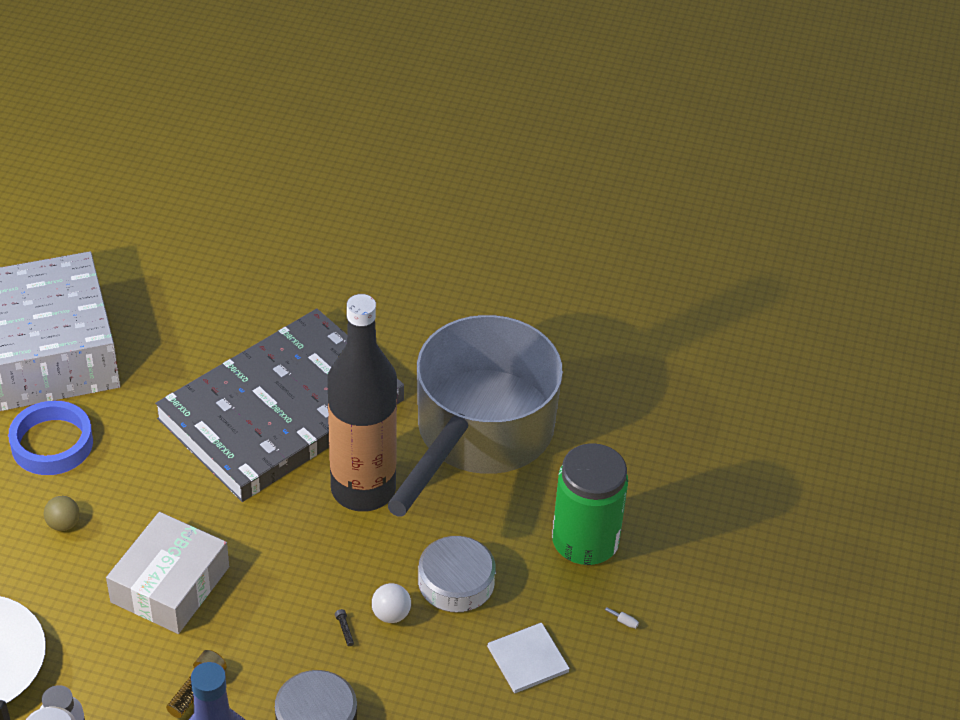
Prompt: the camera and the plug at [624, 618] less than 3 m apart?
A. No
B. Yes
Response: B

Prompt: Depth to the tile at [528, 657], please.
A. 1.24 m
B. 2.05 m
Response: B

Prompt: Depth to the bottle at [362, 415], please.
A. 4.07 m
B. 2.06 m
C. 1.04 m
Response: B

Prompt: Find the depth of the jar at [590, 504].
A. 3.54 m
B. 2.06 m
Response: B

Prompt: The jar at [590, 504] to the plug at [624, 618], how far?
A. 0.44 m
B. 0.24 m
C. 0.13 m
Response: C

